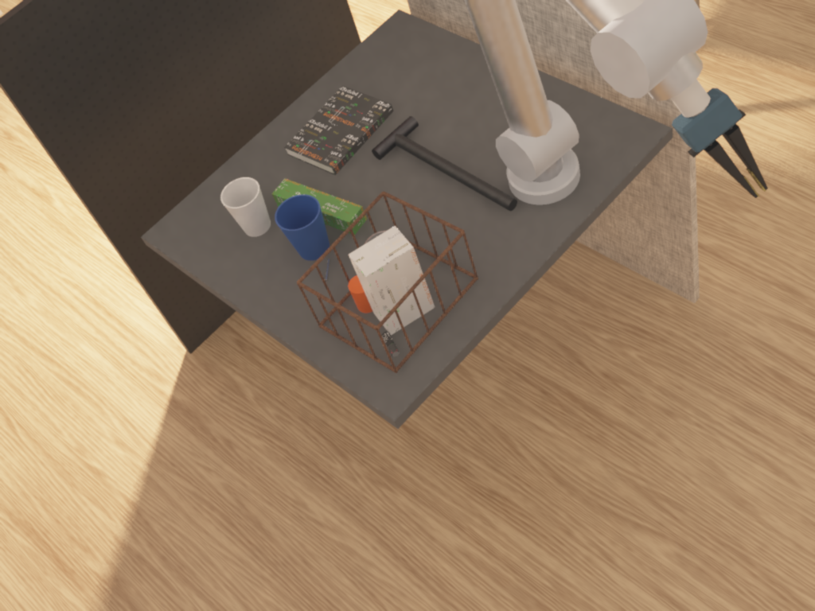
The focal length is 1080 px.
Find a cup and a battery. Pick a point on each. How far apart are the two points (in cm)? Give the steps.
Cup: at (247, 205), depth ≈ 206.6 cm
Battery: at (390, 344), depth ≈ 190.3 cm
Gap across the image ≈ 37.7 cm
Depth gap = 206.6 - 190.3 = 16.3 cm
Straight-line distance = √(gap across the image² + depth gap²) = √(37.7² + 16.3²) = 41.1 cm
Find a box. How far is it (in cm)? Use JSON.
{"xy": [329, 204], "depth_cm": 210.1}
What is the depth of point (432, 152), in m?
2.144
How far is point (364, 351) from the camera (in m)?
1.916
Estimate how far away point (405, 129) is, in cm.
220.0
